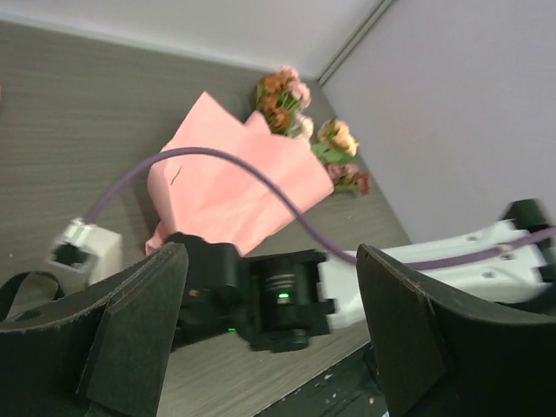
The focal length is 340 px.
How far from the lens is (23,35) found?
55.3 cm

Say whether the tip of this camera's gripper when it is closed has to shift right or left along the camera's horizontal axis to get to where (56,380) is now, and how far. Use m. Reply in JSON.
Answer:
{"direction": "left", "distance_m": 0.037}

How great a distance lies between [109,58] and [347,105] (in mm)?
656

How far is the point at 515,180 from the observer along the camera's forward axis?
72.7 cm

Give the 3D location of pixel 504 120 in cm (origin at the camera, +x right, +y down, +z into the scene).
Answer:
(48.8, -19.5, 73.1)

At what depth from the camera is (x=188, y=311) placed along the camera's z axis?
0.247 meters

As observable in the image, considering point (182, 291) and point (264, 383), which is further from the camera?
point (264, 383)

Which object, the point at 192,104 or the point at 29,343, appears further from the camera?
the point at 192,104

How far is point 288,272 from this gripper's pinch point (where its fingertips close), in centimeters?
14.5

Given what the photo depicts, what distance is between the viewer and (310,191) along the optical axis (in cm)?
65.4

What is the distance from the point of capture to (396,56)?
0.898 metres

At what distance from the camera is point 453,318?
0.070m

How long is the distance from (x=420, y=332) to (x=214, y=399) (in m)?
0.423

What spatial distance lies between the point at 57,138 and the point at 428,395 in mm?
570

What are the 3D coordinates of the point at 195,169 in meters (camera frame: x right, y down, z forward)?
(-0.127, -0.062, 0.524)

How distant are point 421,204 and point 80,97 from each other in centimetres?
79.0

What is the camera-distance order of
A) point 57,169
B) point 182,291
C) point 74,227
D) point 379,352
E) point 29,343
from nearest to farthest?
point 29,343
point 379,352
point 182,291
point 74,227
point 57,169

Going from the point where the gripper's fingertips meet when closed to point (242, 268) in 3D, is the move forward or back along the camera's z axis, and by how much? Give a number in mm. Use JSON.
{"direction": "forward", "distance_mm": 124}

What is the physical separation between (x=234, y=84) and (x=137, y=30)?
227 millimetres

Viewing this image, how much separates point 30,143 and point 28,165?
0.123 feet

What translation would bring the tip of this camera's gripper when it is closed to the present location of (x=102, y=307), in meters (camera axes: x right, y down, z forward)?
(-0.039, 0.005, -0.069)

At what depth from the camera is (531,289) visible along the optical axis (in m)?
0.258

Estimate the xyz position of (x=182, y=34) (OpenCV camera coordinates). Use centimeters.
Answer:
(-21.1, -38.7, 74.4)

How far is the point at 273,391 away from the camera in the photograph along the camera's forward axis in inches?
18.87

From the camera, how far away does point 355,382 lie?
0.560 m

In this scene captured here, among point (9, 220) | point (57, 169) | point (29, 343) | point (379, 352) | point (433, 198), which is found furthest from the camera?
point (433, 198)

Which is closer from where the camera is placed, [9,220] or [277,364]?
[9,220]
